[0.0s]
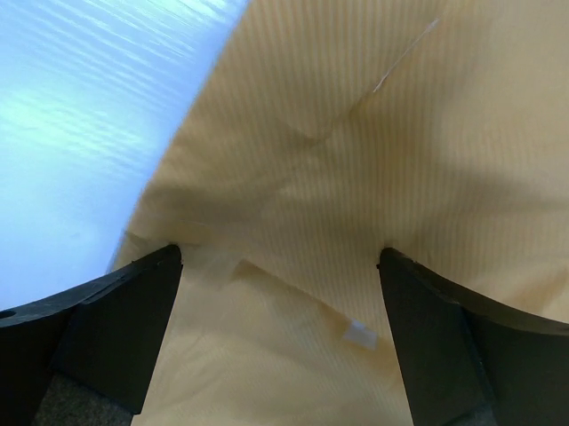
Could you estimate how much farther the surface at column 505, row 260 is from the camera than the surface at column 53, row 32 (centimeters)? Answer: 4.1
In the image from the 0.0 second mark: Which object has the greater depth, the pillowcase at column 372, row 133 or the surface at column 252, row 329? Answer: surface at column 252, row 329
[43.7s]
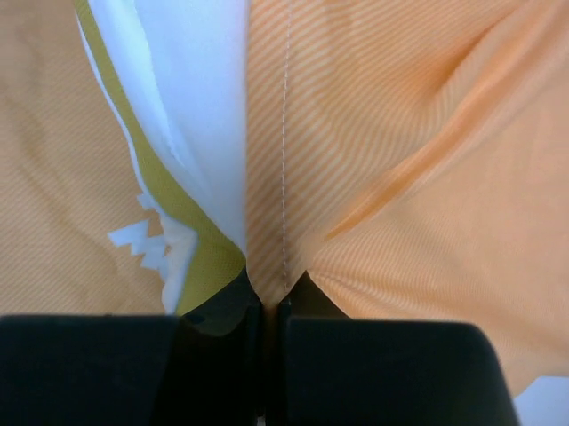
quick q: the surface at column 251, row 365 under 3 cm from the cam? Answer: No
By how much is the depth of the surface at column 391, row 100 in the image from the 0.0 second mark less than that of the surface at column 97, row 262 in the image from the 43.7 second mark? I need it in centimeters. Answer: 7.2
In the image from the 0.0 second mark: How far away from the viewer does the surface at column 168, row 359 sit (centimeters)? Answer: 17.2
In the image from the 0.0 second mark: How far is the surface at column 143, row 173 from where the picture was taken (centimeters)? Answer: 13.7
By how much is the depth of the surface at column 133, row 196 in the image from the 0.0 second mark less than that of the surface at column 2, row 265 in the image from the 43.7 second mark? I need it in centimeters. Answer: 3.9
